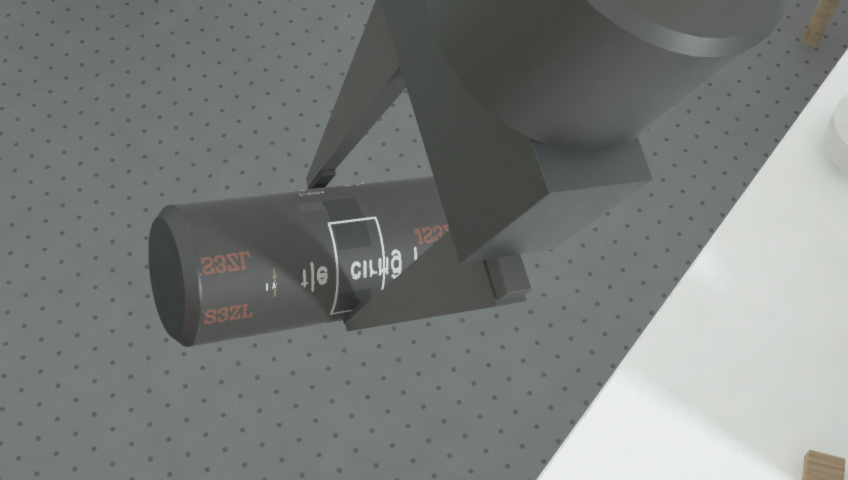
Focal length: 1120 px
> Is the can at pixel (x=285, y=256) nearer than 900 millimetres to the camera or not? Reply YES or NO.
YES
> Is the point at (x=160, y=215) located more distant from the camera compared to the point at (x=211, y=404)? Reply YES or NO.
NO
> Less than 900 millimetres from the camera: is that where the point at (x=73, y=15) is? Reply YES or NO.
NO
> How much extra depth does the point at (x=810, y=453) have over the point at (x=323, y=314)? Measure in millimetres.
329 millimetres
